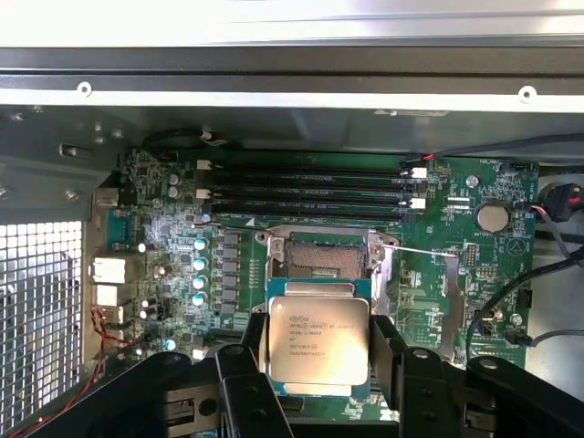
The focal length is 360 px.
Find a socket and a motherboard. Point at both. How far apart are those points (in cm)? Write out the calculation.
Socket: pixel (318, 257), depth ≈ 25.7 cm
Motherboard: pixel (456, 232), depth ≈ 25.4 cm
Gap across the image ≈ 9.9 cm
Depth gap = 25.7 − 25.4 = 0.3 cm
Straight-line distance = √(gap across the image² + depth gap²) = √(9.9² + 0.3²) = 9.9 cm
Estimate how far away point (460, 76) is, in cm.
10.6
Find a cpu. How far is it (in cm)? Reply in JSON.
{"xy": [317, 336], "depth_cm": 14.2}
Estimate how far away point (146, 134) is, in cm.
22.4
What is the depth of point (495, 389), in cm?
9.2
